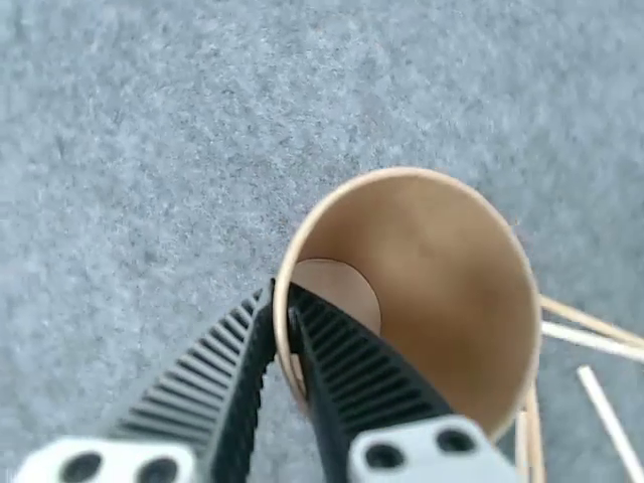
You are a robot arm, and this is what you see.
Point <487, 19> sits 217 mm from the camera.
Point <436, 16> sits 216 mm from the camera.
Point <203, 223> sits 194 mm from the camera.
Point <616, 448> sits 211 mm from the camera.
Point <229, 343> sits 102 mm from the camera.
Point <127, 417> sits 83 mm from the camera.
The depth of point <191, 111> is 201 mm.
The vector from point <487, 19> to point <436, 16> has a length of 25 mm.
